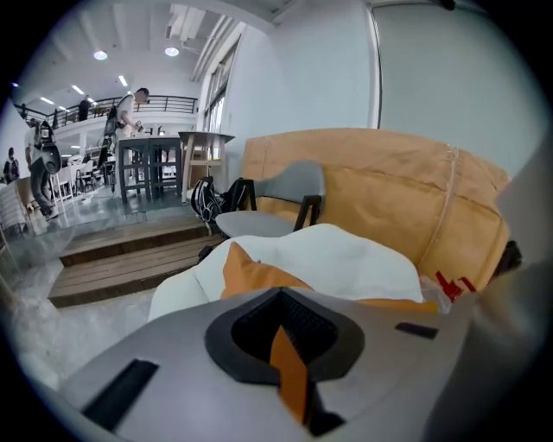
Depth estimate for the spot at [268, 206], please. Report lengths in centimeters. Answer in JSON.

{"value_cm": 111.5}

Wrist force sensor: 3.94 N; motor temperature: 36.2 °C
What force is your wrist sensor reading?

My wrist force sensor reads 3.94 N.

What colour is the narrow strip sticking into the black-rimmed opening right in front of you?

Orange

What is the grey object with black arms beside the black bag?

A chair

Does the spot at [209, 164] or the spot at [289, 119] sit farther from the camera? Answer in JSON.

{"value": "spot at [209, 164]"}

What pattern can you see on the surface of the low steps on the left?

The steps have parallel lines running along them, like wooden planks.

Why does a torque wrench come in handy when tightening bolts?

It lets you tighten a bolt to a set torque, so it is neither too loose nor too tight.

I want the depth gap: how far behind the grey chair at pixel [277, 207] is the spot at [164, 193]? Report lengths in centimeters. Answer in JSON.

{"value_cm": 45.8}

